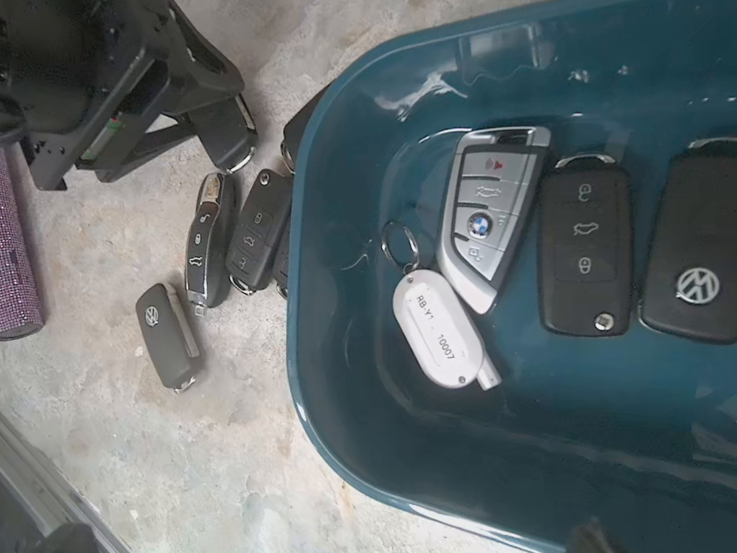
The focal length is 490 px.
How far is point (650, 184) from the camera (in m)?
0.196
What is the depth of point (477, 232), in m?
0.219
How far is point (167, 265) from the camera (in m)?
0.352
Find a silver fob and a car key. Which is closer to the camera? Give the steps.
Silver fob: at (497, 164), depth ~ 21.5 cm
Car key: at (709, 246), depth ~ 17.3 cm
Comparison: 17.3 < 21.5
Closer: car key
